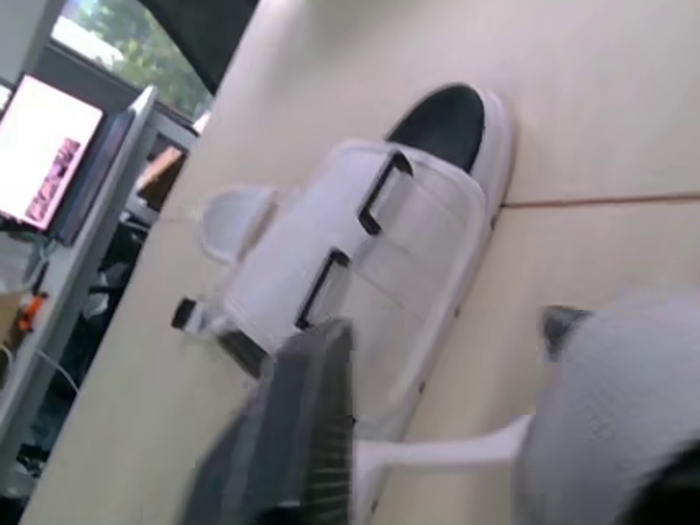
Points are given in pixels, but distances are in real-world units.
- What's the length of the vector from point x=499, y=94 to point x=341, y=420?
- 25.2 cm.
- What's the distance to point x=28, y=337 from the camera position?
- 116.8 cm.
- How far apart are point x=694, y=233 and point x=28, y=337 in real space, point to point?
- 119.6 cm.
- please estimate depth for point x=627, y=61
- 23.6 cm.
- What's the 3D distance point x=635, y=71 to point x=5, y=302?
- 132.9 cm.
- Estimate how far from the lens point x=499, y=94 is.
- 29.7 cm.
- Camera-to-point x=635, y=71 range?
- 23.0 cm.
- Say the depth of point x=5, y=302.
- 130.1 cm.
